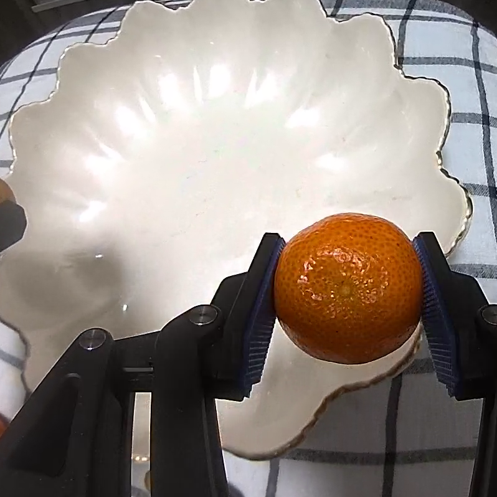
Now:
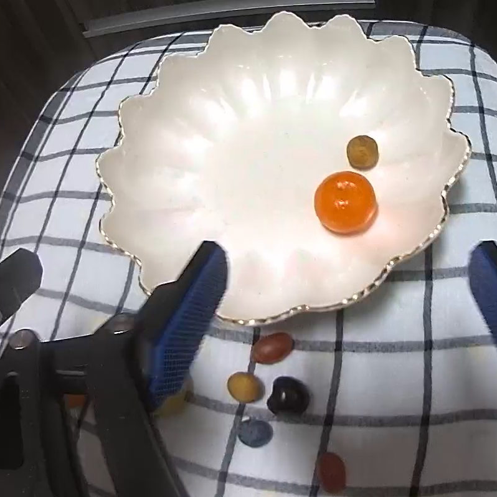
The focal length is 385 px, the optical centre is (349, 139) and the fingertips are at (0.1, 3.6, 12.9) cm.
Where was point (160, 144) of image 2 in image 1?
[61, 163]
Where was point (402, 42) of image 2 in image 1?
[374, 23]
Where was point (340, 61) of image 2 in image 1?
[291, 50]
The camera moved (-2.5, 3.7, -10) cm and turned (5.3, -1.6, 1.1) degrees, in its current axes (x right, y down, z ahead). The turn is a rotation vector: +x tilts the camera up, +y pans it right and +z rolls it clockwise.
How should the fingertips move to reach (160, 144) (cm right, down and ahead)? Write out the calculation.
Match in image 1: (61, 163)
Lens distortion: too large to triangulate
Depth ≈ 32.0 cm
Right of the camera ≈ -17.1 cm
Down from the camera ≈ 0.5 cm
Offset = (right, down, depth) - fingertips = (-17.1, 0.5, 32.0) - (0.1, 3.6, 12.9) = (-17.2, -3.1, 19.1) cm
Would the fingertips close on that exact spot? no
